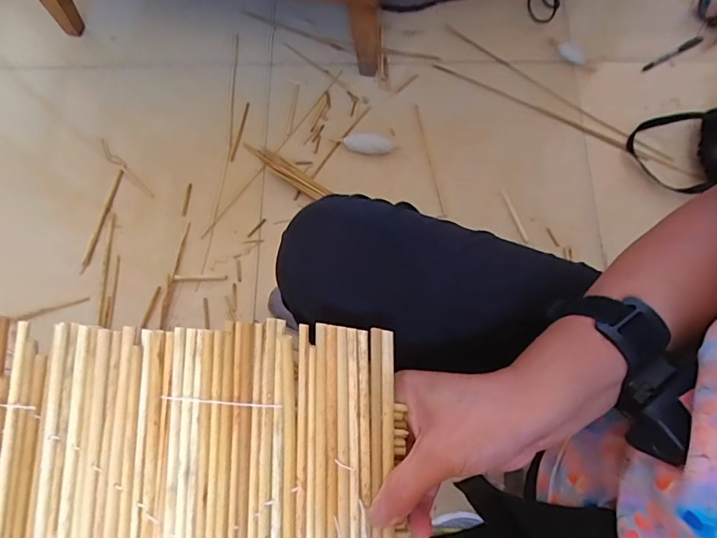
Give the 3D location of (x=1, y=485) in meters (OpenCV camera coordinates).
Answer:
(-0.192, 0.117, 0.247)

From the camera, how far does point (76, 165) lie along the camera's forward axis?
182.1 cm

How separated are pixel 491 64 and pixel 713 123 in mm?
419

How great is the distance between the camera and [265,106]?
876 mm

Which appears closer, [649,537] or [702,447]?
[702,447]

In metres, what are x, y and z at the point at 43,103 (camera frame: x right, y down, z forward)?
(-1.183, -0.621, 1.724)

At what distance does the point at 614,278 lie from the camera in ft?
0.969

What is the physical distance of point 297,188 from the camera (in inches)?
32.04

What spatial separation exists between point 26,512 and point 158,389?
9.1cm

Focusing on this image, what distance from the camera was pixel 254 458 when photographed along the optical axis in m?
0.259

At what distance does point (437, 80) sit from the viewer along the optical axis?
911 millimetres

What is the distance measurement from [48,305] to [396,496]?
761 millimetres

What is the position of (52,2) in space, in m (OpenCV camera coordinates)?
(-0.563, -0.490, 0.844)

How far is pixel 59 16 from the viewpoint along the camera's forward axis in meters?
0.868

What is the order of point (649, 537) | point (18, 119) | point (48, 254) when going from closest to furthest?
point (649, 537)
point (48, 254)
point (18, 119)

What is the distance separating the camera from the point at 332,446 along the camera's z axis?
0.263 meters

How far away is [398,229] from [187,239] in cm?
58.7

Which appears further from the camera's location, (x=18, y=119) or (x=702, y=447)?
(x=18, y=119)

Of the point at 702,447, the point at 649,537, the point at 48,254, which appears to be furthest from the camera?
the point at 48,254

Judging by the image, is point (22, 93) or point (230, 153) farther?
point (22, 93)

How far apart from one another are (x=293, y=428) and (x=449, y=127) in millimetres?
765

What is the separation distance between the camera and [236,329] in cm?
26.9

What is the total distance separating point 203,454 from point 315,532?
0.077 m
